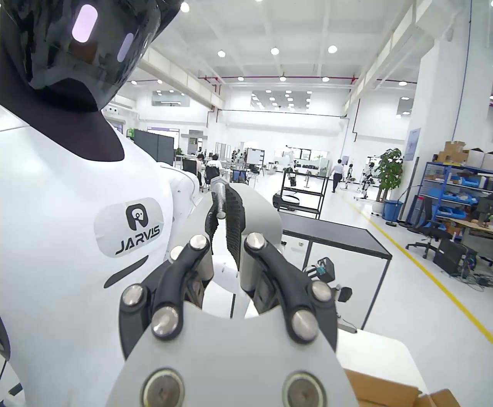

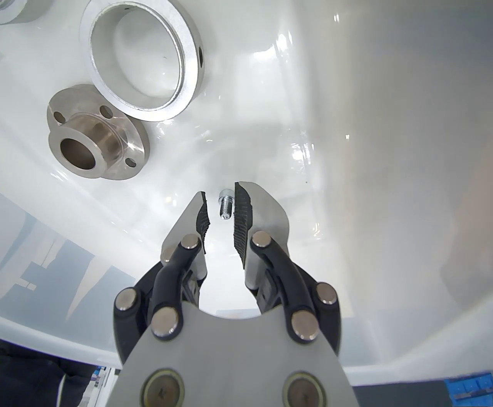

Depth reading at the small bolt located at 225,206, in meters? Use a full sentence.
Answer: From the lens, the small bolt located at 225,206 is about 0.13 m away.
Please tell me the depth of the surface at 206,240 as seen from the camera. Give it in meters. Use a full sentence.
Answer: The depth of the surface at 206,240 is 0.19 m.
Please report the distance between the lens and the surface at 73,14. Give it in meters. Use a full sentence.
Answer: The distance from the camera to the surface at 73,14 is 0.07 m.
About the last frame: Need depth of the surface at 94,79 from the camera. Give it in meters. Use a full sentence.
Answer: Seen from the camera, the surface at 94,79 lies at a depth of 0.08 m.
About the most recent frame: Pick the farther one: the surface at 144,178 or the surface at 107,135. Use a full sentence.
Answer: Of the surface at 144,178 and the surface at 107,135, the one farther from the camera is the surface at 144,178.
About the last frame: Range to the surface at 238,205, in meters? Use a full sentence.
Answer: The estimated depth of the surface at 238,205 from the camera is 0.11 m.
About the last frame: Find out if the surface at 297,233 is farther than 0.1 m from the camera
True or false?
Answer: True.
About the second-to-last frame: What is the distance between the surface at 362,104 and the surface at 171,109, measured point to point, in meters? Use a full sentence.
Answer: The real-world distance between the surface at 362,104 and the surface at 171,109 is approximately 6.65 m.
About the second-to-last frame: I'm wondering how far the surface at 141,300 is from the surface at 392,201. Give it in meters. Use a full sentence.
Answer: As the crow flies, the surface at 392,201 to the surface at 141,300 is 5.68 m.
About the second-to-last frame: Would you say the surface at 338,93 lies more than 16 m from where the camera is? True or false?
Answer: False.
